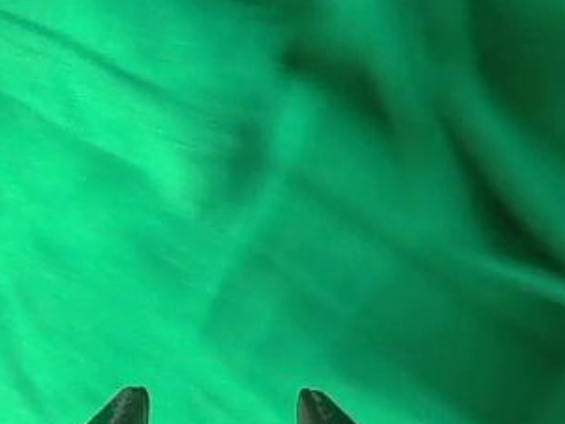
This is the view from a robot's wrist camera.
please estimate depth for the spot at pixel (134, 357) 18.9 centimetres
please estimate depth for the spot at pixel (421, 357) 15.8 centimetres
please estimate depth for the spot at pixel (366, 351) 16.2 centimetres
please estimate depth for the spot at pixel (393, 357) 16.0 centimetres
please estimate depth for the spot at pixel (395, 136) 15.1 centimetres
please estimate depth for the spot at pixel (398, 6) 14.5 centimetres
